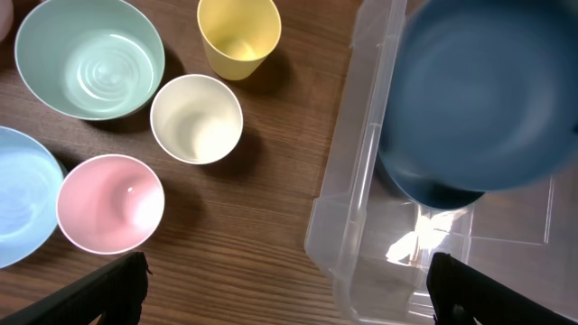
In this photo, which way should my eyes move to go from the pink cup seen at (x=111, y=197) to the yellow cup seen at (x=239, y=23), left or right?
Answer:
right
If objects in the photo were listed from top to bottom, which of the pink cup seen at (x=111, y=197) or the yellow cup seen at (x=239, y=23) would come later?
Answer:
the pink cup
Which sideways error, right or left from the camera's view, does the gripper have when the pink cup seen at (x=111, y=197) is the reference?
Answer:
right
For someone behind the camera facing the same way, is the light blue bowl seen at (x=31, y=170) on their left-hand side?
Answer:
yes
